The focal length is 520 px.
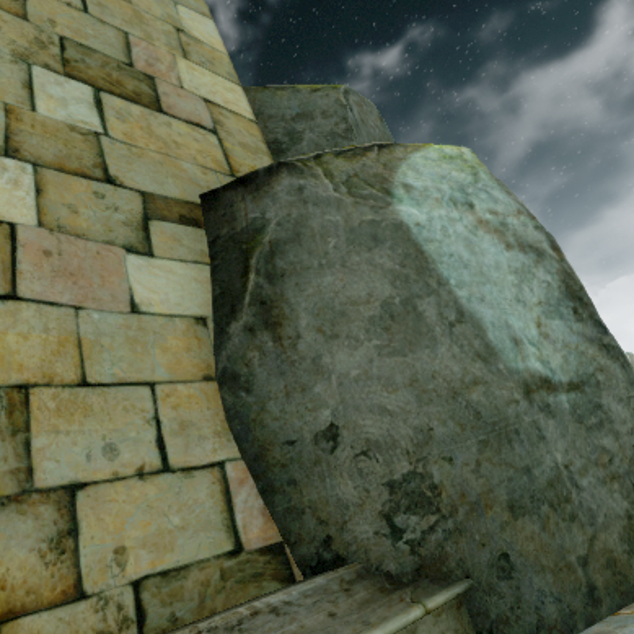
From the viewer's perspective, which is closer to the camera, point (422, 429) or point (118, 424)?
point (118, 424)

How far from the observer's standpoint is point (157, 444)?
1.90m

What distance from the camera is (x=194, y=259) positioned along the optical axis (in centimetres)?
249

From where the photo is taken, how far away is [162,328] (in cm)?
217

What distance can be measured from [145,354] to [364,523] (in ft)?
3.55

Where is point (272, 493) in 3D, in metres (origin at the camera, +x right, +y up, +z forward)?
(-0.16, -0.68, 2.08)

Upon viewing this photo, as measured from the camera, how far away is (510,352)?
245cm

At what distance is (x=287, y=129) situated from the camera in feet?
14.1

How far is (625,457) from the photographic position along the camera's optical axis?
8.36 ft

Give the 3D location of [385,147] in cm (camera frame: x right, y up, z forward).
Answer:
(41, 101, 302)

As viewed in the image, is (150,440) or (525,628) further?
(525,628)

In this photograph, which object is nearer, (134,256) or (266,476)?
(266,476)

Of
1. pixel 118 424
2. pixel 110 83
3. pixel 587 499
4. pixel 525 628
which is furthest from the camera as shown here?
pixel 110 83

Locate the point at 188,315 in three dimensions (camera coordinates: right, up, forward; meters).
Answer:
(-0.55, 0.01, 2.29)

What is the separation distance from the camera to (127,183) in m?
2.46

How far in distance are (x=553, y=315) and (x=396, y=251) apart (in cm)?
88

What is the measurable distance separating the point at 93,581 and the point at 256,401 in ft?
2.75

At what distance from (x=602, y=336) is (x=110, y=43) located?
10.3 ft

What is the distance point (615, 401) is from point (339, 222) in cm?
167

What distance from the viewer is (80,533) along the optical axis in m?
1.60

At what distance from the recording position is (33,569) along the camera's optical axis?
1.49 metres

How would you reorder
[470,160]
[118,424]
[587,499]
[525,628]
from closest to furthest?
[118,424], [525,628], [587,499], [470,160]

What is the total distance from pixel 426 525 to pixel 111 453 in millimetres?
1235
